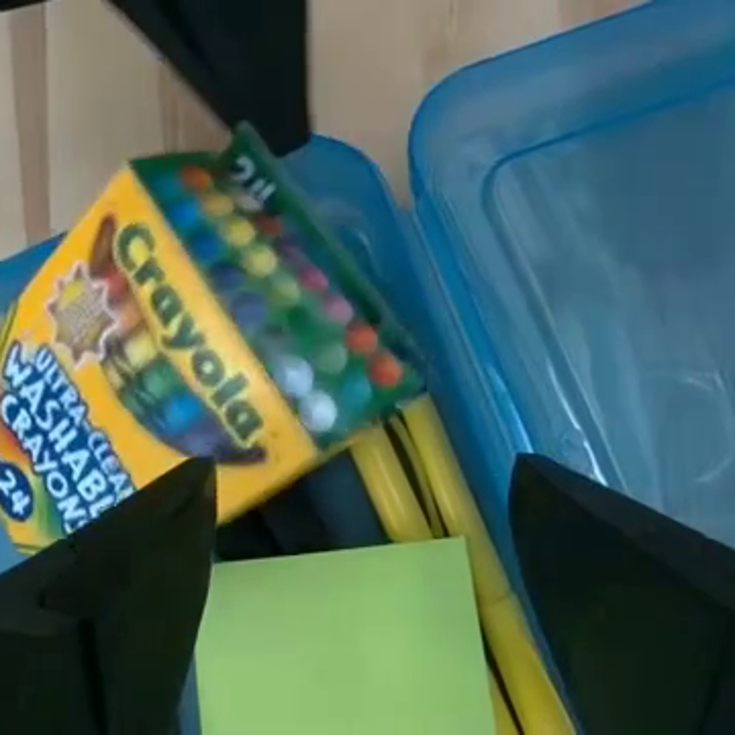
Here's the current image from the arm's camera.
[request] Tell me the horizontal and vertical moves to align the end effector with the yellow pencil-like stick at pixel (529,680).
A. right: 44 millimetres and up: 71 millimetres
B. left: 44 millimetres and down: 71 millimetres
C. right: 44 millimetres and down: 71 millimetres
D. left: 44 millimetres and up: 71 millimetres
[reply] C. right: 44 millimetres and down: 71 millimetres
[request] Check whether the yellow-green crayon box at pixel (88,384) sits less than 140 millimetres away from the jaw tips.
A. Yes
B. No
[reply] A. Yes
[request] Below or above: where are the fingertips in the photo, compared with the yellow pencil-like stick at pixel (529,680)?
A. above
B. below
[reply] A. above
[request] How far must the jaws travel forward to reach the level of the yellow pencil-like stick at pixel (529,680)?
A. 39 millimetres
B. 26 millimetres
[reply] B. 26 millimetres
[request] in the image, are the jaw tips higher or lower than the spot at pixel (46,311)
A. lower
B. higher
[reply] A. lower
